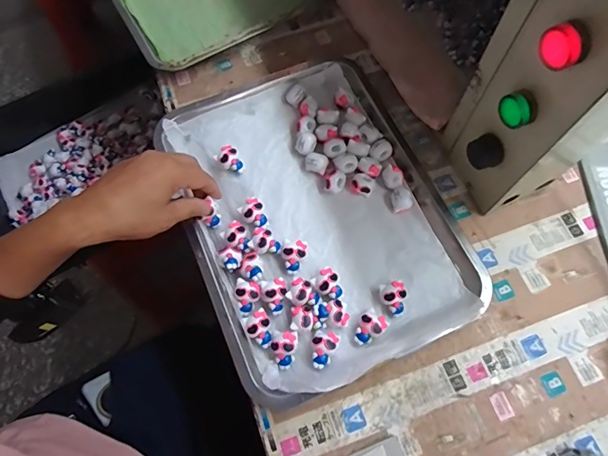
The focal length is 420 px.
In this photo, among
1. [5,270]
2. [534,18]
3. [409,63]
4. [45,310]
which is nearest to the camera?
[534,18]

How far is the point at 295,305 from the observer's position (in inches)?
16.11

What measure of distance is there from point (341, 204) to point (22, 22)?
5.399ft

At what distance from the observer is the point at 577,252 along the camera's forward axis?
1.454ft

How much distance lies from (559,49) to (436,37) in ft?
0.909

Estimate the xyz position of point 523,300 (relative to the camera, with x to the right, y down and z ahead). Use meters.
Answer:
(0.224, 0.074, 0.427)

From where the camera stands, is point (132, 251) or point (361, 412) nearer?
point (361, 412)

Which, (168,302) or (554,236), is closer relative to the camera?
(554,236)

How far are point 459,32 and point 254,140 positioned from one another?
28.4 cm

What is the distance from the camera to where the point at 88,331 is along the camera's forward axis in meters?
1.076

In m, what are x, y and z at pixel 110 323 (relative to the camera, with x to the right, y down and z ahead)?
(-0.498, 0.247, 1.079)

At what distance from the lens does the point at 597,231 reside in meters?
0.452

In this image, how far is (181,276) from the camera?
1.110 m

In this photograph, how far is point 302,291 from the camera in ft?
1.334

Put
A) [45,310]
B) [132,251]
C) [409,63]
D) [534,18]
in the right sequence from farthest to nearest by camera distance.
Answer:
[132,251] → [409,63] → [45,310] → [534,18]

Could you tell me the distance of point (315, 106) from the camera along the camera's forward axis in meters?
0.487

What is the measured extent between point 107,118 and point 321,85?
0.475m

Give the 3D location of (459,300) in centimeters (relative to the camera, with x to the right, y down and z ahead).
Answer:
(15.4, 7.2, 41.5)

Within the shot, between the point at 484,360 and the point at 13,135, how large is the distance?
0.838 meters

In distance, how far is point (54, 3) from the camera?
1268mm

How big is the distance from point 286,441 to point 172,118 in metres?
0.364

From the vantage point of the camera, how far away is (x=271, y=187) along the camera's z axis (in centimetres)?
46.9

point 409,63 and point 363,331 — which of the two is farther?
point 409,63
